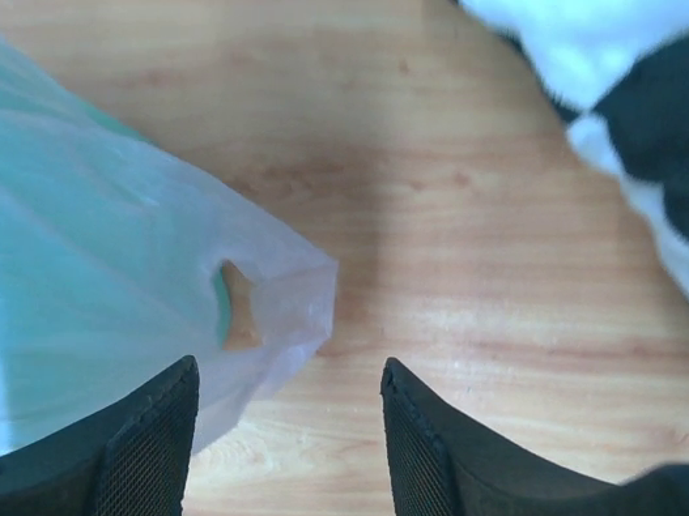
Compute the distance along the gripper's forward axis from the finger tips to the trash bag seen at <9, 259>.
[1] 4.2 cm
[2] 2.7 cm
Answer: 2
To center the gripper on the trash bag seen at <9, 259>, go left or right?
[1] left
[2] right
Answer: 1
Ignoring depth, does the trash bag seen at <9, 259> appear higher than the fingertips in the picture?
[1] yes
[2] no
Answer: 1
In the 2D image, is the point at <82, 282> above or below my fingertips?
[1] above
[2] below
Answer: 1
